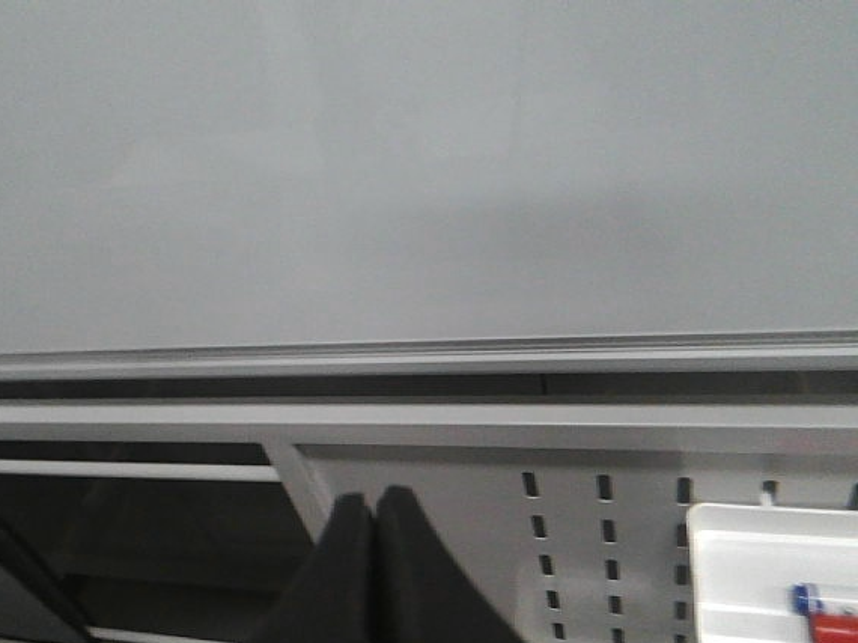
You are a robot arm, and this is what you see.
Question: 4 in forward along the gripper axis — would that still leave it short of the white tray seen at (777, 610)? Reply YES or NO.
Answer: YES

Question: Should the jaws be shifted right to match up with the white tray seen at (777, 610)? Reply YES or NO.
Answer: YES

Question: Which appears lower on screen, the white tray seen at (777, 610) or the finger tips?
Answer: the white tray seen at (777, 610)

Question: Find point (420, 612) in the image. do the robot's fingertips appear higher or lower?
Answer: higher

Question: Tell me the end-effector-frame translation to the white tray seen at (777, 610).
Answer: right: 7.6 in, down: 6.9 in, forward: 7.5 in

